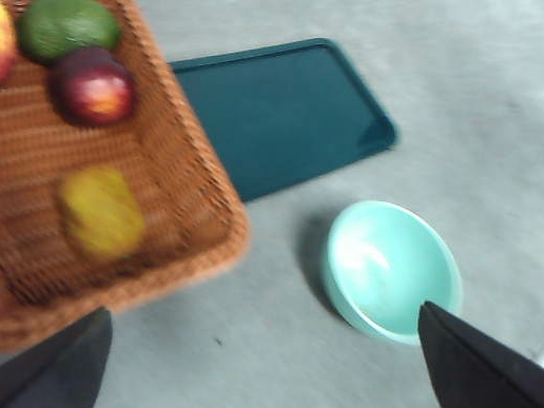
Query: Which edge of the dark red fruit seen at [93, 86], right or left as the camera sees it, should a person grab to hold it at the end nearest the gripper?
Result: right
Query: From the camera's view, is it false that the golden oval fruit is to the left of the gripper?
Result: no
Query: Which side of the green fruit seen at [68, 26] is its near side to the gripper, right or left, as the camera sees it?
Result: right
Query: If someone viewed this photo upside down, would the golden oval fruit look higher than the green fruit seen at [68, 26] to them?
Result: yes
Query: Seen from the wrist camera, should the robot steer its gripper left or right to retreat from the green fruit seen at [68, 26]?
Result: right
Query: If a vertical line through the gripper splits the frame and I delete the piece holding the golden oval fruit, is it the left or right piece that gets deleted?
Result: left
